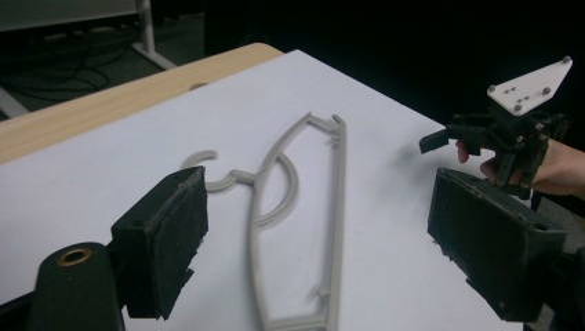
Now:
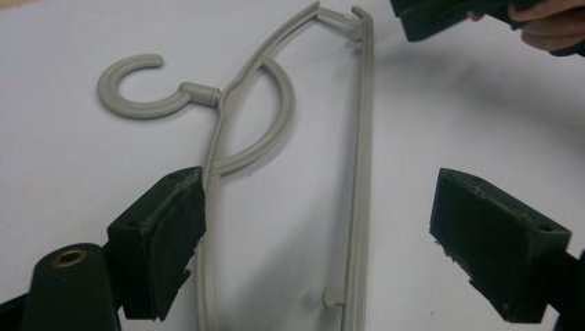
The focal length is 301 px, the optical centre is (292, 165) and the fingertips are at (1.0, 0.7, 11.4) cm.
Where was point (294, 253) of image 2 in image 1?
[301, 269]
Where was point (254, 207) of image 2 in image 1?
[277, 245]
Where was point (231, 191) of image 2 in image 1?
[264, 235]
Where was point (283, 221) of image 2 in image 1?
[294, 252]
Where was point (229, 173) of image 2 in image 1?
[262, 225]
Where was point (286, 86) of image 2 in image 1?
[292, 171]
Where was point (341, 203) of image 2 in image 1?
[327, 243]
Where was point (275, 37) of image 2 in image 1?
[285, 137]
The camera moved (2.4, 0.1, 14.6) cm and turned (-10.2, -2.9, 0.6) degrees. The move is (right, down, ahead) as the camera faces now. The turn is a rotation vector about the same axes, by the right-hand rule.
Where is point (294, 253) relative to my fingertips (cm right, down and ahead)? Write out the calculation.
In image 1: (301, 269)
Lens distortion: small
Without the rotation = (301, 269) rotated by (10.2, 2.9, -0.6) degrees = (316, 212)
Parallax in y = 212 - 253 = -41 px
Pixels from centre = 212 - 165 = 47 px
Depth = (focal length * move down - pixels from centre * move ahead) / parallax = (301 * 0.1 - 47 * 14.6) / (-41) = (30.1 - 686.2) / (-41) = -656.1 / (-41) = 16.0 cm
Right of the camera = (x - centre x) * depth / focal length = (294 - 292) * 16.0 / 301 = 0.1 cm
Down from the camera = (y - centre y) * depth / focal length = (253 - 165) * 16.0 / 301 = 4.7 cm
From the fingertips = (right, down, depth) - fingertips = (0.1, 4.7, 16.0) - (1.0, 0.7, 11.4) = (-0.9, 4.0, 4.6) cm
Would the fingertips close on that exact spot? no
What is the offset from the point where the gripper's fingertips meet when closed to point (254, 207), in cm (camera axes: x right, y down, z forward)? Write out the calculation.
In image 1: (277, 245)
Lens distortion: small
Without the rotation = (277, 245) rotated by (10.2, 2.9, -0.6) degrees = (293, 190)
Parallax in x = 293 - 254 = 39 px
Pixels from centre = 293 - 292 = 1 px
Depth = (focal length * move right - pixels from centre * move ahead) / parallax = (301 * 2.4 - 1 * 14.6) / 39 = (722.4 - 14.6) / 39 = 707.8 / 39 = 18.1 cm
Right of the camera = (x - centre x) * depth / focal length = (254 - 292) * 18.1 / 301 = -2.3 cm
Down from the camera = (y - centre y) * depth / focal length = (207 - 165) * 18.1 / 301 = 2.5 cm
From the fingertips = (right, down, depth) - fingertips = (-2.3, 2.5, 18.1) - (1.0, 0.7, 11.4) = (-3.3, 1.8, 6.7) cm
Would the fingertips close on that exact spot? no
